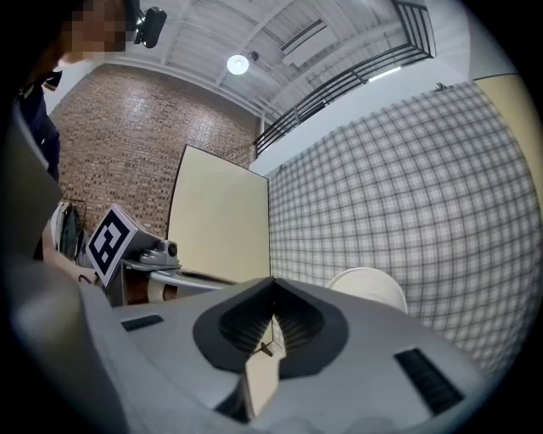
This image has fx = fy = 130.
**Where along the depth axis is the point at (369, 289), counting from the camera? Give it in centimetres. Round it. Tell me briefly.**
Around 34cm.

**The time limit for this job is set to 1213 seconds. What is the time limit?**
The time limit is 1213 seconds.

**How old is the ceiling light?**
I can't tell its age from the photo.

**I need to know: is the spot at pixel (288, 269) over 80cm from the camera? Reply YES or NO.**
YES

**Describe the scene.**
A fisheye view looks past a grey gripper with dark jaws toward a checked cloth with a round white object on it. A brick wall, a pale panel and a black-and-white square marker are on the left. A high white ceiling with a round light and a dark railing is at the top.

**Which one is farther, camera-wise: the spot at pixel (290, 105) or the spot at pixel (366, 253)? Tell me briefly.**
The spot at pixel (290, 105) is further.

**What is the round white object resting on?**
It is on a grey and white checked cloth.

